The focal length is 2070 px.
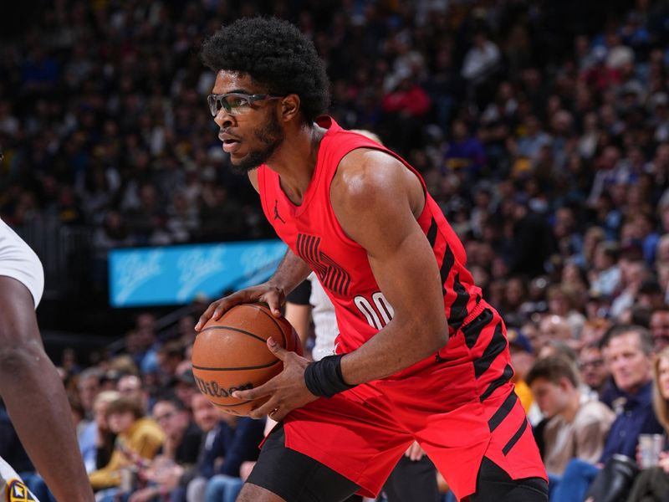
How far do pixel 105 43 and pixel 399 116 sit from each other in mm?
10485

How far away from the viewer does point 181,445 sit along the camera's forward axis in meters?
15.0

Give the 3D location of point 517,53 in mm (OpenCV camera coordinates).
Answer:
(2500, -2706, 28273)

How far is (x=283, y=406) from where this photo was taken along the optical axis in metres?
6.42

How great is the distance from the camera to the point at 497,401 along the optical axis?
645 centimetres

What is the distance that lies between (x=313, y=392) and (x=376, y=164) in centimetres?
78

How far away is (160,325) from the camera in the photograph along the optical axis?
26.5 m

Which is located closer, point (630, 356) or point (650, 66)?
point (630, 356)

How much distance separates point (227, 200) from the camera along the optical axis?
28.0 m

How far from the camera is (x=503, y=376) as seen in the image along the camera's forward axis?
6566 mm

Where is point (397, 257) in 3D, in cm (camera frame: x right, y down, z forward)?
(18, 2, 582)

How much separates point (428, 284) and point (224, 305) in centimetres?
120

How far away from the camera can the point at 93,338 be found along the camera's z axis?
92.4 ft

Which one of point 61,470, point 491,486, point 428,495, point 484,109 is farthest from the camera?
point 484,109

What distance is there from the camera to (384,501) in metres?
9.88

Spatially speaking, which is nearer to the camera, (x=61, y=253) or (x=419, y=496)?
(x=419, y=496)

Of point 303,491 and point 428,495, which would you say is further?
point 428,495

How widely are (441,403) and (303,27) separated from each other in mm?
26032

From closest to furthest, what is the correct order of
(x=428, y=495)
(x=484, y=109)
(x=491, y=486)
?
1. (x=491, y=486)
2. (x=428, y=495)
3. (x=484, y=109)

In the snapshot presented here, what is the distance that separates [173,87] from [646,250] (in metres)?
16.5

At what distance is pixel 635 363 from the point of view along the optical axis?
1105 centimetres

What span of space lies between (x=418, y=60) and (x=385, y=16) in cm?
292

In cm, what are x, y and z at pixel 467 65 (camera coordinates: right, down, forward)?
(187, -260, 2897)
